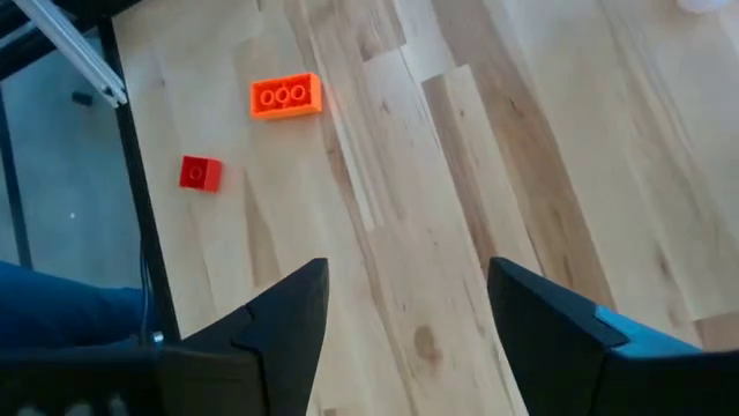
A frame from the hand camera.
(1) If this photo were printed as a transparency, would the small red block @ x=199, y=175 appear on the right or left when viewed face-down?
Solution: Right.
(2) Of two statements, 'the small red block @ x=199, y=175 is left of the centre' and 'the small red block @ x=199, y=175 is right of the centre', which is false, the first or the second?
Solution: The second.
